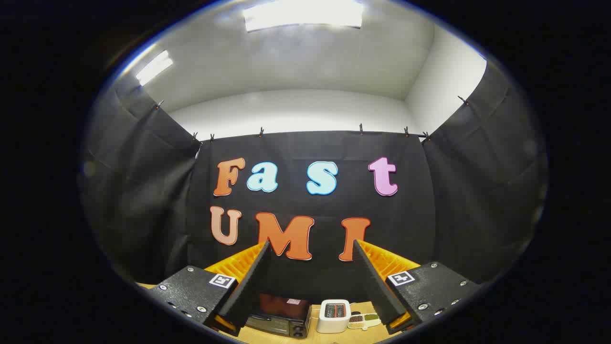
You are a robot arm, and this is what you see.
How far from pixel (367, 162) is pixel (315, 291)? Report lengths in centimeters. 94.4 centimeters
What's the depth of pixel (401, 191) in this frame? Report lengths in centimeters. 82.3 centimeters
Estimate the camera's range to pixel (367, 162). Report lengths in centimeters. 93.1 centimeters
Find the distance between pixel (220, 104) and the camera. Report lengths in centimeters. 216.5 centimeters
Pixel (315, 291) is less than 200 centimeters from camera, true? yes
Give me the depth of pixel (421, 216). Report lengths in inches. 29.1 inches
